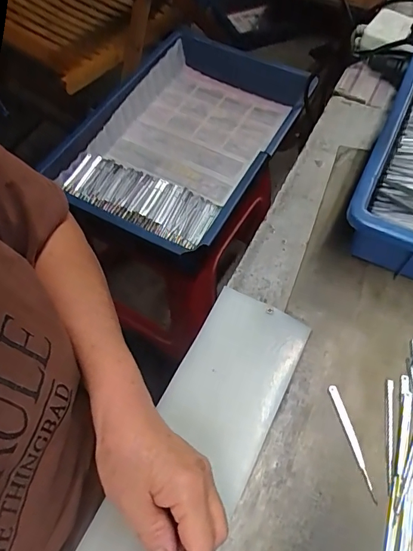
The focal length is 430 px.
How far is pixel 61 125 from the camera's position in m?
1.310

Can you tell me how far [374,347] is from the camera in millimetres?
396

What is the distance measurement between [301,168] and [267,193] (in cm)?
28.9

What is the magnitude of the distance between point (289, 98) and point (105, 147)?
314 mm

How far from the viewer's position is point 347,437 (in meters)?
0.359

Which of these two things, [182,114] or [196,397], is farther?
[182,114]

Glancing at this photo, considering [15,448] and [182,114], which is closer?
[15,448]

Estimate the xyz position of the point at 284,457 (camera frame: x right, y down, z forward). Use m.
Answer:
(0.065, 0.151, 0.353)

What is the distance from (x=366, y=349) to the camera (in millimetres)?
394

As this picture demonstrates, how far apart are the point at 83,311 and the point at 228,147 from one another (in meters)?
0.485

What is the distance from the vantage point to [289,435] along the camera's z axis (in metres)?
0.361

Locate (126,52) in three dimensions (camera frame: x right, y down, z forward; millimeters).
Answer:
(-202, -566, 1083)

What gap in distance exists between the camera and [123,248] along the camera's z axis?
2.562 feet

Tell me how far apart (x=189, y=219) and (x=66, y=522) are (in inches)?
15.44

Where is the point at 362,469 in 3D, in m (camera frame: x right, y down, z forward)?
(0.127, 0.158, 0.347)

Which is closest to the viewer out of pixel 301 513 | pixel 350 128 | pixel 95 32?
pixel 301 513

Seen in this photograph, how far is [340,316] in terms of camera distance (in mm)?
411

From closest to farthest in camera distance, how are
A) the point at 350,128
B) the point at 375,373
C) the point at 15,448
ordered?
the point at 15,448 → the point at 375,373 → the point at 350,128

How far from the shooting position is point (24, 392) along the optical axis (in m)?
0.258

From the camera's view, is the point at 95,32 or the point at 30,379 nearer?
the point at 30,379

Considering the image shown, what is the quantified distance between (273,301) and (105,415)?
0.663 feet

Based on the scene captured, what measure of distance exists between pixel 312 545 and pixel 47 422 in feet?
0.723

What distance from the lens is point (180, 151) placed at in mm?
716
